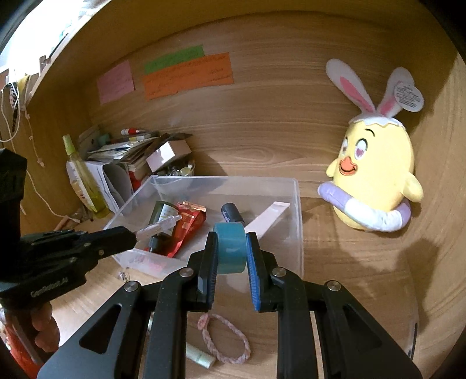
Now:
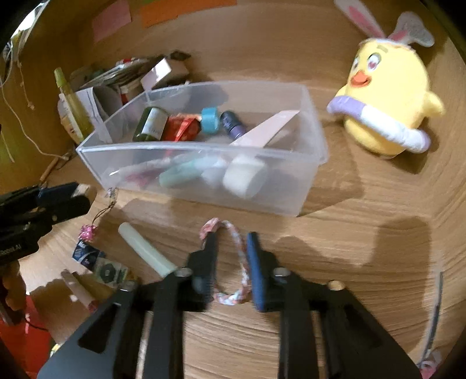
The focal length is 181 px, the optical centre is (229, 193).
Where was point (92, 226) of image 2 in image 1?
hidden
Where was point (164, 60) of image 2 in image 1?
[168, 143]
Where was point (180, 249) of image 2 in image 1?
[195, 327]
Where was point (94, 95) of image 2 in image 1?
[104, 173]
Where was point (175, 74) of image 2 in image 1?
[179, 155]
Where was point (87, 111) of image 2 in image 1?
[97, 183]
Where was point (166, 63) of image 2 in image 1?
[170, 147]
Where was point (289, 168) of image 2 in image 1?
hidden
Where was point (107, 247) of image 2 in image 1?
hidden
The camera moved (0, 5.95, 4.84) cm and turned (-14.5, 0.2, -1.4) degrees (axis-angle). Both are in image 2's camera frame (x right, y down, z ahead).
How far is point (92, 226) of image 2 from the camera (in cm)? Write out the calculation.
Same point in image 1: hidden, so can't triangulate
Depth ≈ 17.5 cm
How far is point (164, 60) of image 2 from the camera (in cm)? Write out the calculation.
Same point in image 1: (168, 143)
Lens distortion: too large to triangulate
Depth ≈ 24.2 cm
